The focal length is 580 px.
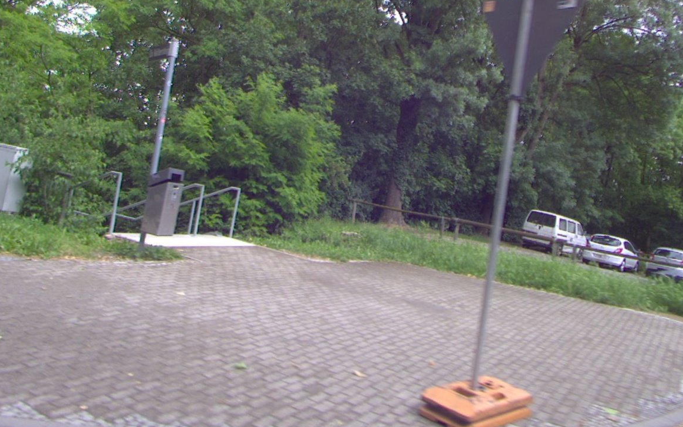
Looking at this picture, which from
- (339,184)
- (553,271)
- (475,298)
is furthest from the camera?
(339,184)

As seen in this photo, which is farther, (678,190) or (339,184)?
(678,190)

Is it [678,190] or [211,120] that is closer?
[211,120]

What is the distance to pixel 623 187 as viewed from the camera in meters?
68.7

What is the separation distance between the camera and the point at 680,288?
11282mm

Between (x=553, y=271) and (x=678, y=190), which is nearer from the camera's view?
(x=553, y=271)

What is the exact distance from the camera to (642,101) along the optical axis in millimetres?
32973

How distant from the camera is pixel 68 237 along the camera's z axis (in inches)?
338

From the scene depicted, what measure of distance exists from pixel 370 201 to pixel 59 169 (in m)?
15.0

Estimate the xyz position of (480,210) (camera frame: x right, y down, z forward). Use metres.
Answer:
(6.77, -0.16, 28.39)

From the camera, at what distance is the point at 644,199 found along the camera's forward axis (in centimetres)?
6031

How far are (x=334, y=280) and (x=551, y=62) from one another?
5.40 metres

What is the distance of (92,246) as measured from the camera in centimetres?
806

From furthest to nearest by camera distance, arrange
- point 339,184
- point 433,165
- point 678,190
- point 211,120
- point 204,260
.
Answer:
point 678,190
point 433,165
point 339,184
point 211,120
point 204,260

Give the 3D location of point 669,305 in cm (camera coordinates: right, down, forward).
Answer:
(619, 166, 1112)

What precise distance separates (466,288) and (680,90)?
81.7ft

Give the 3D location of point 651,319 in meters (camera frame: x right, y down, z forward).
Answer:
(5.14, 1.68, 9.77)

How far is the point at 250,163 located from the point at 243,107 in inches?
61.3

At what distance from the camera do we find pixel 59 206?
29.9 feet

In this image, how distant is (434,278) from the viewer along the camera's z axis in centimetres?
1090

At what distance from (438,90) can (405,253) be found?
8029mm

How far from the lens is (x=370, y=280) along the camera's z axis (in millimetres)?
9302

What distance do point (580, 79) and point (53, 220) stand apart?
90.3 ft
